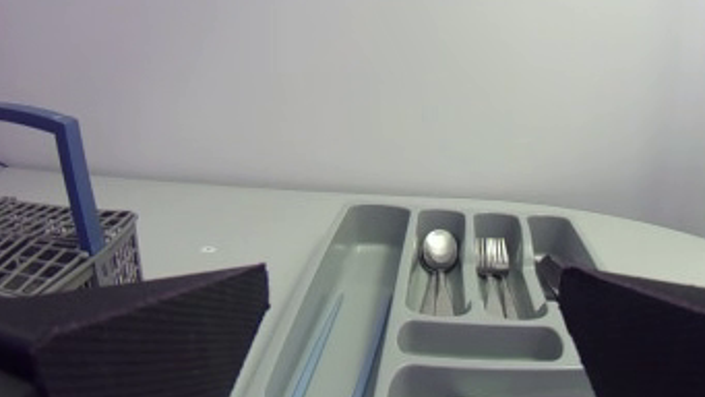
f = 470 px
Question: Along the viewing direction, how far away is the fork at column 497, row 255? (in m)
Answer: 0.536 m

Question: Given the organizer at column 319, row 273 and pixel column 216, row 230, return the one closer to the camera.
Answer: The organizer at column 319, row 273

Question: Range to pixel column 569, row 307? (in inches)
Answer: 3.7 in

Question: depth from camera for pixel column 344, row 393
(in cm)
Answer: 33.7 cm

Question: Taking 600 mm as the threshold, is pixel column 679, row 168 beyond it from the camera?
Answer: Yes

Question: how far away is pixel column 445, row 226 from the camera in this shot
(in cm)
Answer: 56.7 cm

